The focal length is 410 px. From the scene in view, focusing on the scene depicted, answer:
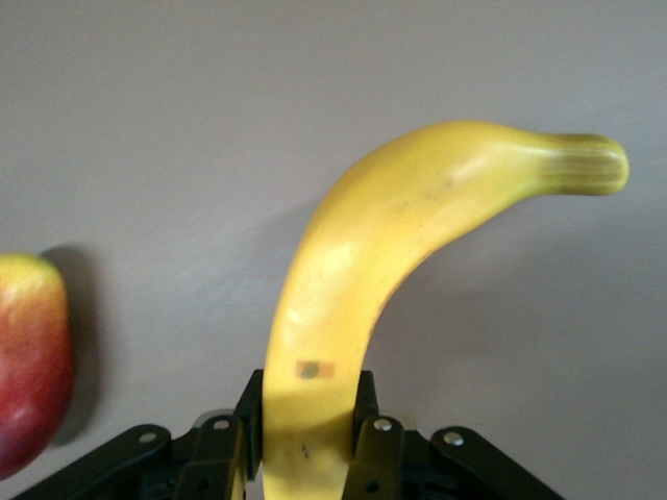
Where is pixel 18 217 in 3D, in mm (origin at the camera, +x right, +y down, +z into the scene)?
(-185, -22, 232)

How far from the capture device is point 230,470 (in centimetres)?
9.0

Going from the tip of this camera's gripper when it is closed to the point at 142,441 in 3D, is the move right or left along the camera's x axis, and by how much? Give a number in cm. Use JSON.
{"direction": "left", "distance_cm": 4.2}

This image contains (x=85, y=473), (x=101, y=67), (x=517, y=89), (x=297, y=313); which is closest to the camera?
(x=85, y=473)

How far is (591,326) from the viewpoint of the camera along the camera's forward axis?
20.6 centimetres

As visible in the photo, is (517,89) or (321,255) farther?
(517,89)

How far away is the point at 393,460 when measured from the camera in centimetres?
9.5

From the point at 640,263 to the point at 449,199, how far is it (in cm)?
14.8

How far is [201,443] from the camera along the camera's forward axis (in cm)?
10.7

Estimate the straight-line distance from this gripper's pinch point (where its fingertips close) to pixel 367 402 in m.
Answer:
0.038

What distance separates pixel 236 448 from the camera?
10.4cm

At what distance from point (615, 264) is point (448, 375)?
10.2 cm

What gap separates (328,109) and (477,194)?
119 millimetres

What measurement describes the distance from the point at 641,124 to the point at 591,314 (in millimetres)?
98

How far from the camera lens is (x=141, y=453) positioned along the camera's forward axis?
10.2cm

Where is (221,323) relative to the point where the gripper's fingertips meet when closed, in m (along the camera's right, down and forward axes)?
(-0.053, -0.024, 0.058)

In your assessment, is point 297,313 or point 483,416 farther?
point 483,416

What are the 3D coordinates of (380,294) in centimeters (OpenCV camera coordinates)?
(1.3, 1.2, 12.4)

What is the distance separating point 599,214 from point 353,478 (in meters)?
0.187

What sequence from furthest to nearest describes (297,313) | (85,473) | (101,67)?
1. (101,67)
2. (297,313)
3. (85,473)

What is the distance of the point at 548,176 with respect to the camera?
0.123 meters

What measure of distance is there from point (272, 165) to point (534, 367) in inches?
6.87

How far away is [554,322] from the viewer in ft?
0.682

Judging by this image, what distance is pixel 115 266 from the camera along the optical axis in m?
0.228

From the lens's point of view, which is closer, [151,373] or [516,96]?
[516,96]

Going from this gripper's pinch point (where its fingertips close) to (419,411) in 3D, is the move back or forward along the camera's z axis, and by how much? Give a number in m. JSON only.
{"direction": "forward", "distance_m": 0.053}

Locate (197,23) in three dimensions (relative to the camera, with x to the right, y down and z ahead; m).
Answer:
(-0.076, -0.125, 0.217)
